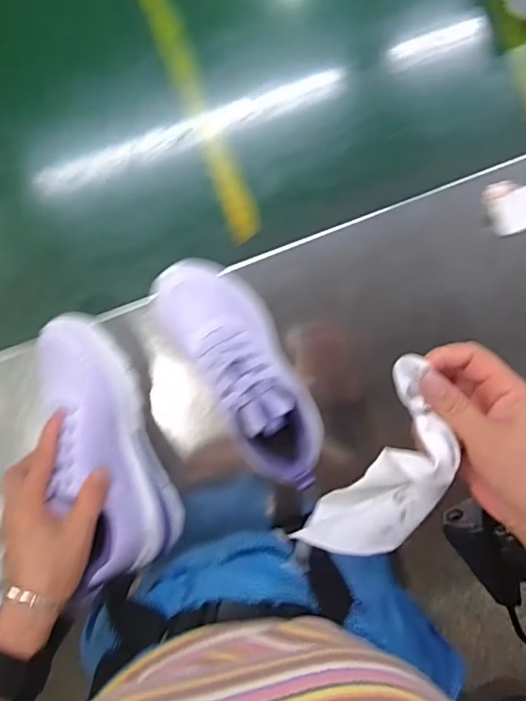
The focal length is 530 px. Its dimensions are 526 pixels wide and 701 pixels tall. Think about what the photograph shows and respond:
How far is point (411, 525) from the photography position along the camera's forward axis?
13.10 inches

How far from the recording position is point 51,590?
0.36 m

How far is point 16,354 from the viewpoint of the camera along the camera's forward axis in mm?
513

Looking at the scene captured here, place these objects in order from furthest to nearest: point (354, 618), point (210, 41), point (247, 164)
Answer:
1. point (210, 41)
2. point (247, 164)
3. point (354, 618)

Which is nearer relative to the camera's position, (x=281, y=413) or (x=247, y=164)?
(x=281, y=413)

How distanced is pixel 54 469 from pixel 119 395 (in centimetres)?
8.0

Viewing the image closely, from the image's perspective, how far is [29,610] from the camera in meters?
0.36

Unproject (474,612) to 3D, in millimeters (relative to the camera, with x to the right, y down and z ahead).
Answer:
(526, 652, 1330)

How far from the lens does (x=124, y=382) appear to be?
0.46 metres

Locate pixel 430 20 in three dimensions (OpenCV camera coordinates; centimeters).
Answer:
(30.9, -60.8, 97.2)

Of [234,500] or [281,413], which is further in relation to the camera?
[234,500]

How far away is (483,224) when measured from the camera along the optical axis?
0.55 metres

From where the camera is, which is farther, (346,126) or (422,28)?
(422,28)

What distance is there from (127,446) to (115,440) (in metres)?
0.01

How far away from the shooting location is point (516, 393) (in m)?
0.33

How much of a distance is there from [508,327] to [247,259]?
0.28 metres

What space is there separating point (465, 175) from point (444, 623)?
1.15 m

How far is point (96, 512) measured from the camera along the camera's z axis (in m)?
0.40

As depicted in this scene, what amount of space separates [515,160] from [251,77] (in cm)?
61.2

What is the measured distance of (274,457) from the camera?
47.0 centimetres

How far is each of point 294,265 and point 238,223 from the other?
3.04 inches

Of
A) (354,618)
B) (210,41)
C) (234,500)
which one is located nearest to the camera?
(354,618)

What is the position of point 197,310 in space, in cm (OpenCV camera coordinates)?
(-5.8, -3.6, 46.7)
